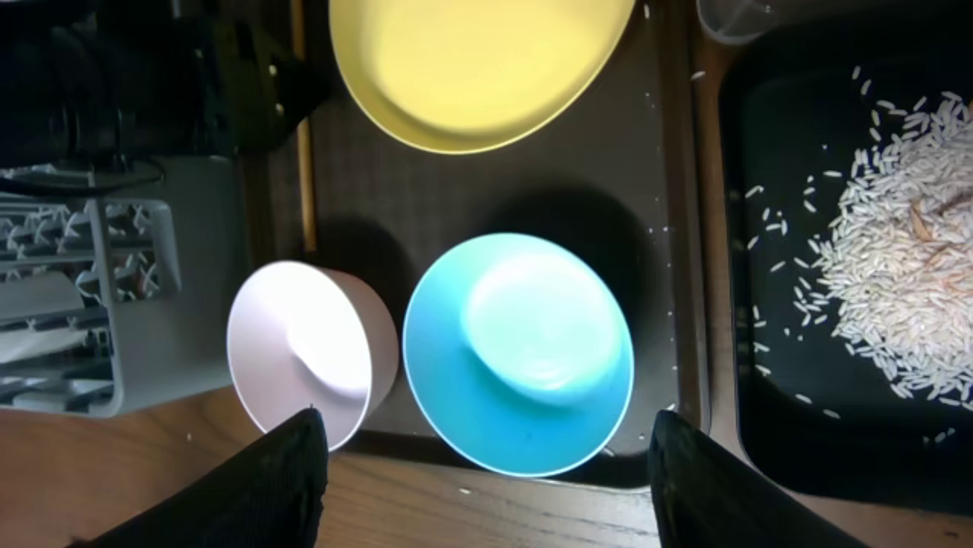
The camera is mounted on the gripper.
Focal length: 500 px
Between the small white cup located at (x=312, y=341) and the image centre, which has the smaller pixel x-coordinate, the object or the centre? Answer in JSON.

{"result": "the object"}

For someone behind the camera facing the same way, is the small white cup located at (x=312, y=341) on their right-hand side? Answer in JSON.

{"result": "no"}

